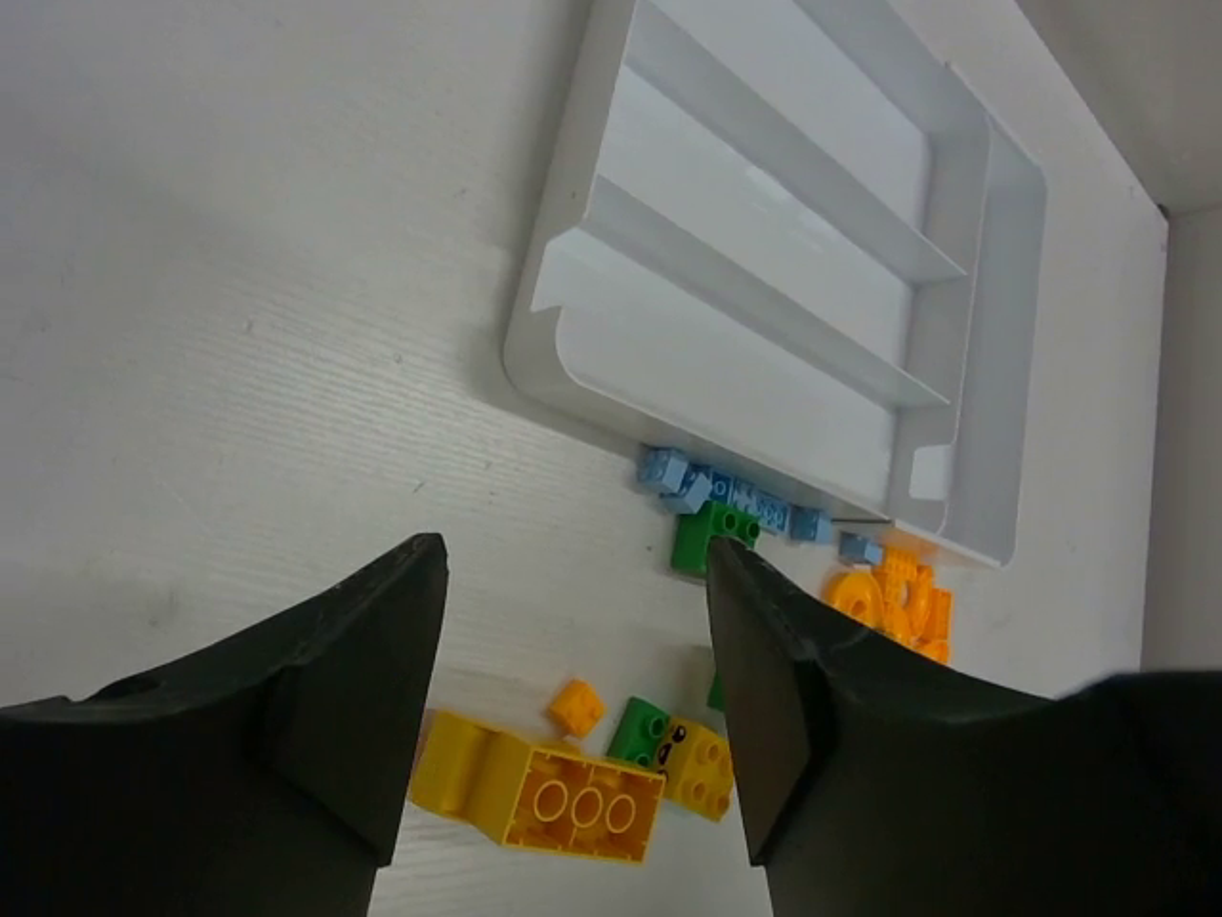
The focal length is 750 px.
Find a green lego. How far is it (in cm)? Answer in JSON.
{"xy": [715, 520], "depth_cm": 32.5}
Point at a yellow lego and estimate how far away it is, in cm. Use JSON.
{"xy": [694, 755], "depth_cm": 30.2}
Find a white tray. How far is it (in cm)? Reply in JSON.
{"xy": [846, 176], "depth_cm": 36.6}
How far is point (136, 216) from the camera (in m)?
0.21
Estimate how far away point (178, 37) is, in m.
0.22
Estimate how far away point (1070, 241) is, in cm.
61.8
